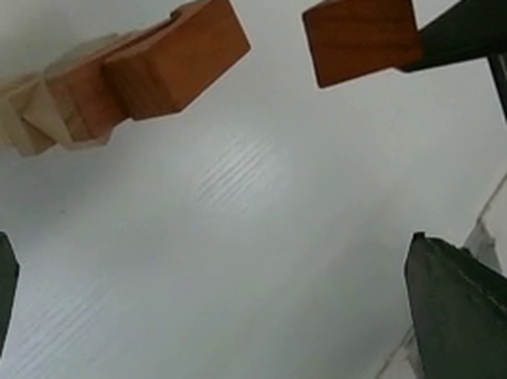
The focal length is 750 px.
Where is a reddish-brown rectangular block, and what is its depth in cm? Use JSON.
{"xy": [362, 33], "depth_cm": 27.5}
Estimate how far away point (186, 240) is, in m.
0.466
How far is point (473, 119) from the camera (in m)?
0.794
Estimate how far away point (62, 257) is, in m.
0.398
